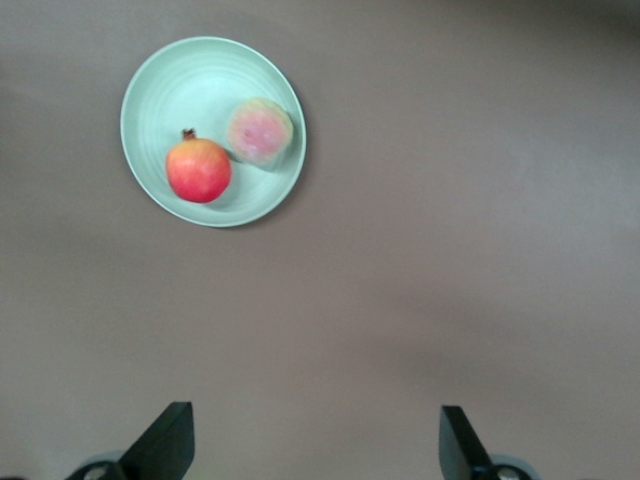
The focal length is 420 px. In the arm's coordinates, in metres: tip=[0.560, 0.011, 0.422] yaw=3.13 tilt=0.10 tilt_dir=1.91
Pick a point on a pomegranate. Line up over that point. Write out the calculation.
Pomegranate: at (198, 164)
Spot straight below the gripper: (327, 241)
Offset right in the picture ~ -0.131 m
Offset up in the picture ~ 0.101 m
Picture right, in the arm's axes = (cos(yaw), sin(yaw)) = (cos(3.13), sin(3.13)) = (-1.000, 0.012)
Picture up, in the arm's axes = (-sin(yaw), cos(yaw)) = (-0.012, -1.000)
Move = offset right * picture right + offset up * picture up = -0.131 * (-1.000, 0.012) + 0.101 * (-0.012, -1.000) = (0.130, -0.103) m
Target = tip + move = (0.560, 0.011) + (0.130, -0.103) = (0.690, -0.092) m
Distance to move = sqrt(0.130**2 + (-0.103)**2) = 0.166 m
Lined up already (within 0.02 m)? 0.166 >= 0.02, so no
